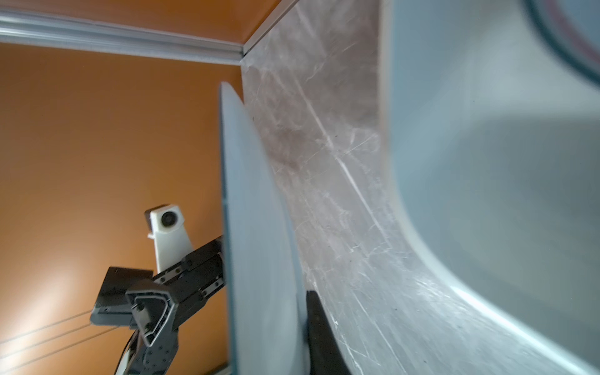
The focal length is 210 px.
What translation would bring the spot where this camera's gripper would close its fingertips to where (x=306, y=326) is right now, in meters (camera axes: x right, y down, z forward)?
(0.006, 0.000, -0.016)

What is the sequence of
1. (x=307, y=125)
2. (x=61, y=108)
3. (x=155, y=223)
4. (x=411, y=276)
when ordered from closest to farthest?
(x=411, y=276) < (x=155, y=223) < (x=307, y=125) < (x=61, y=108)

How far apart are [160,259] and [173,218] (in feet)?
0.174

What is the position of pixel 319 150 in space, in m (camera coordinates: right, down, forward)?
(0.043, -0.047, 0.344)

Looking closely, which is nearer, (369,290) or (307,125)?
(369,290)

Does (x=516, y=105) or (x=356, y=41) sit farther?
(x=356, y=41)

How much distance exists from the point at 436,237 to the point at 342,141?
19.3cm

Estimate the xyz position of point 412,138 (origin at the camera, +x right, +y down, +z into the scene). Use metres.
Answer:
(0.077, -0.026, 0.137)

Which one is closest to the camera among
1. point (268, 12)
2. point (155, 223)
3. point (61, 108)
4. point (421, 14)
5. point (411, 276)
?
point (421, 14)

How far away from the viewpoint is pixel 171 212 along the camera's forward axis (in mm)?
292

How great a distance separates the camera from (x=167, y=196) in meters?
0.597

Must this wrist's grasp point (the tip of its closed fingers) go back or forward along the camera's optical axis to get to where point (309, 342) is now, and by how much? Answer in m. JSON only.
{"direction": "back", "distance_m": 0.026}

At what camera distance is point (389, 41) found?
12.3cm

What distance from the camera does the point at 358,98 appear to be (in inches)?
10.30

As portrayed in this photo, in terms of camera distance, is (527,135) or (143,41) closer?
(527,135)

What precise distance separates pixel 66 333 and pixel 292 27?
858mm

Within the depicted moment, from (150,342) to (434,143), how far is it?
32.7 cm

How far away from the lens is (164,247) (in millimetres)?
287

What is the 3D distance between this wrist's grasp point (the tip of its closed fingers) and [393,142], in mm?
105

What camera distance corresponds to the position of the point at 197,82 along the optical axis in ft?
1.937

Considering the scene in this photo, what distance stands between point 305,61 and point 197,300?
0.365 meters

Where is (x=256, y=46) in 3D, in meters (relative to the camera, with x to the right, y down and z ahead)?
(-0.085, -0.295, 0.493)

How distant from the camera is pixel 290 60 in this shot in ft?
1.241

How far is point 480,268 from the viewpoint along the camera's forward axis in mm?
111

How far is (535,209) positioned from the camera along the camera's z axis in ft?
0.457

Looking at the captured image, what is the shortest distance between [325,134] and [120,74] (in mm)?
532

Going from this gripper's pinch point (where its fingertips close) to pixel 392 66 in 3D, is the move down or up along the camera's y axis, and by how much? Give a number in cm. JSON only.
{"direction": "up", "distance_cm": 11.4}
